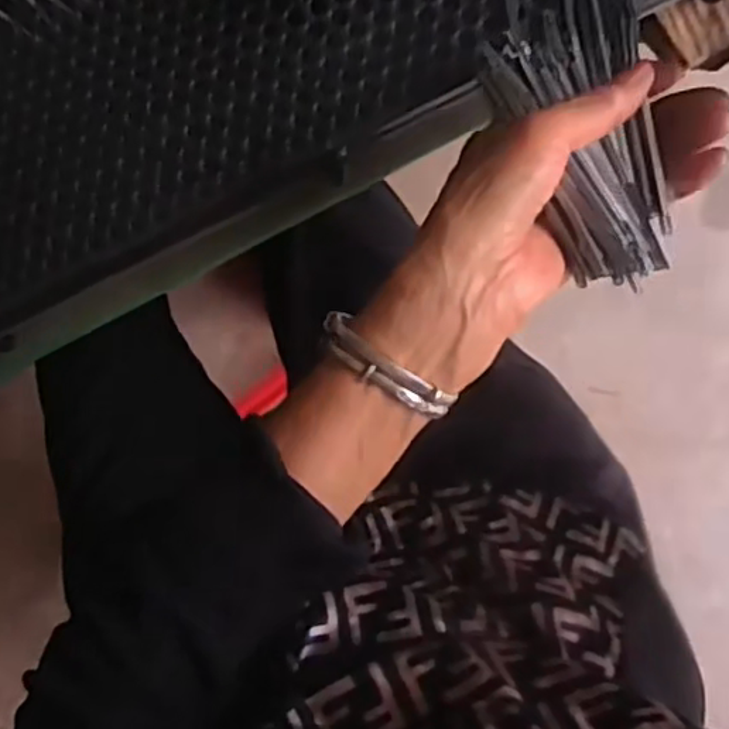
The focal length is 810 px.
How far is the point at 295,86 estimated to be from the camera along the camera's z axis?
1.232 feet

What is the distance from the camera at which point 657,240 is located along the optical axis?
0.362m

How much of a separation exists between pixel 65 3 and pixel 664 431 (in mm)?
943

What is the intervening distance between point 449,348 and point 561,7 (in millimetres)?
167

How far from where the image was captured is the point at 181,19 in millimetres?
371

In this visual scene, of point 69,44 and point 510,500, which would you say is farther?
point 510,500

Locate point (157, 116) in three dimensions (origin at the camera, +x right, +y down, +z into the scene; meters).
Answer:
(-0.100, -0.117, 0.370)

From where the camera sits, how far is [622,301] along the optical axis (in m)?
1.089

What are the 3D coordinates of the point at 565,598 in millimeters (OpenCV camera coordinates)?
(92, 112, 410)

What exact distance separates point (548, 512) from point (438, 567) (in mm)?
77

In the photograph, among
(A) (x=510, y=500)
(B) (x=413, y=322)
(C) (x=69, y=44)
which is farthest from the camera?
(A) (x=510, y=500)

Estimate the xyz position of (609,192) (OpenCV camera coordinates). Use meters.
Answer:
(0.096, -0.071, 0.350)

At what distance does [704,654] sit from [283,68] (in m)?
1.019

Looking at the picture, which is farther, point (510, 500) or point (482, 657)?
point (510, 500)

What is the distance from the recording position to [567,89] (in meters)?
0.359

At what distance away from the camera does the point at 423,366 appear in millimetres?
322

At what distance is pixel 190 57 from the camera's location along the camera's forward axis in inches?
14.54

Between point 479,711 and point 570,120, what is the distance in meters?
0.229

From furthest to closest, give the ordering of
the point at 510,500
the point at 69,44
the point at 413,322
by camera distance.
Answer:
the point at 510,500 > the point at 69,44 > the point at 413,322

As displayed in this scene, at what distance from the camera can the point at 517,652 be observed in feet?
1.146

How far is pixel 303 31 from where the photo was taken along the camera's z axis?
1.226 feet

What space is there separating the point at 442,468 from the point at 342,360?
0.585 feet
